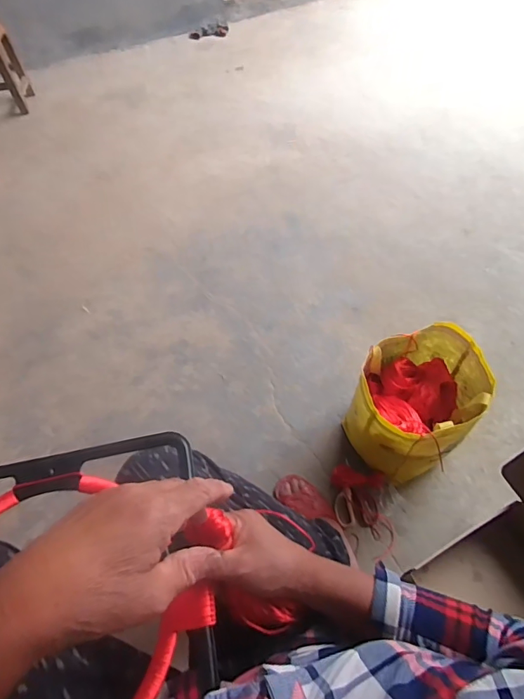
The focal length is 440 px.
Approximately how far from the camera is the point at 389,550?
0.87 m

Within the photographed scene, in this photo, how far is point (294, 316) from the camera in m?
1.19

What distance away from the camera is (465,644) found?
39.3 centimetres

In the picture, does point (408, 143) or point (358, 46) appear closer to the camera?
point (408, 143)

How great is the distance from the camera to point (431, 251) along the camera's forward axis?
1.29 m

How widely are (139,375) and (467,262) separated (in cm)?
96.2

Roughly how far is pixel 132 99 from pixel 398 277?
1.45 m

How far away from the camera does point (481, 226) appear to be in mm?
1359

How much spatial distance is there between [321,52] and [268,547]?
233.2 cm

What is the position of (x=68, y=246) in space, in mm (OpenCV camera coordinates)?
(-591, -315, 1352)

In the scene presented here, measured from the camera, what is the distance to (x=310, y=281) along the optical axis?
1277 millimetres

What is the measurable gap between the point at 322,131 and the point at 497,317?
1.03 meters

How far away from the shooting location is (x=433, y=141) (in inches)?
64.09

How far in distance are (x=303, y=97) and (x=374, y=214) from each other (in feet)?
2.76

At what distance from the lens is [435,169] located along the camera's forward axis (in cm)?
156.0

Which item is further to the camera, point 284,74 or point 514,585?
point 284,74

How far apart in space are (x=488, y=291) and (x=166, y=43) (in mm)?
1989

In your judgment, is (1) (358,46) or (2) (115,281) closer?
(2) (115,281)

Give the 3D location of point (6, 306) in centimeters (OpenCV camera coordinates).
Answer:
(-71.0, -12.1, 122.6)

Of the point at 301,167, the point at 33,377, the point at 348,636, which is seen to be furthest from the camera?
the point at 301,167

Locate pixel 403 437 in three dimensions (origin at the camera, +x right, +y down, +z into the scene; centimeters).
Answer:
(24.7, 15.4, 77.3)

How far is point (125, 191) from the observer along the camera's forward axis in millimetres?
1486

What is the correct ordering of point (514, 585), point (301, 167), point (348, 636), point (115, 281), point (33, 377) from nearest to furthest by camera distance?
point (348, 636) < point (514, 585) < point (33, 377) < point (115, 281) < point (301, 167)
